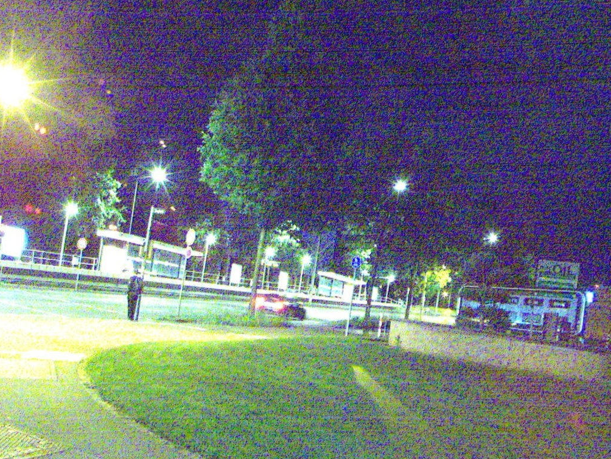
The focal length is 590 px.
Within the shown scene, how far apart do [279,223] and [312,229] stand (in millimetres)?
2393

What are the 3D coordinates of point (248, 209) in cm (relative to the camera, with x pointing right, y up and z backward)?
(-240, 78, -2441)

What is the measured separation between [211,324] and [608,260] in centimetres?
5232

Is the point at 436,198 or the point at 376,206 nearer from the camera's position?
the point at 376,206

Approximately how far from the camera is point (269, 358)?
25.8 feet

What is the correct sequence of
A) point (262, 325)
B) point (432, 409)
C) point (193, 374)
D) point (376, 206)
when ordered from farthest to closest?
point (376, 206) > point (262, 325) > point (193, 374) > point (432, 409)

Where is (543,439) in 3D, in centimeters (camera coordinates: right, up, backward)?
(211, -181, -535)

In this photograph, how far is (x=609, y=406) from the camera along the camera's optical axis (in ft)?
20.6

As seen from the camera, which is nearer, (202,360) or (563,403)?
(563,403)

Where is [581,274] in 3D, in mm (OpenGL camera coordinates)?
(27007, -4492, -61047)

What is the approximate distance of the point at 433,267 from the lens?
4699 centimetres

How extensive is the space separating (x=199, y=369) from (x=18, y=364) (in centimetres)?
260

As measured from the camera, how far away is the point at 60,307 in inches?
834

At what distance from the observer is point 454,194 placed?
45.2 m

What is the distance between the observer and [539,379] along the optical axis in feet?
22.7

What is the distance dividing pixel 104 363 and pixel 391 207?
1112 inches

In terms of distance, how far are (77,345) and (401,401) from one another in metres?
6.67

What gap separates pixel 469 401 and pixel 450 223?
42.5m

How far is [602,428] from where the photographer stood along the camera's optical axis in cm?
570

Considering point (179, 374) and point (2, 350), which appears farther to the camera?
point (2, 350)

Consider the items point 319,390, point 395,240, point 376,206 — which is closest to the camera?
point 319,390

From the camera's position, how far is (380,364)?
7275mm

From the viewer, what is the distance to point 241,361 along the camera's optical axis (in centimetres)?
796
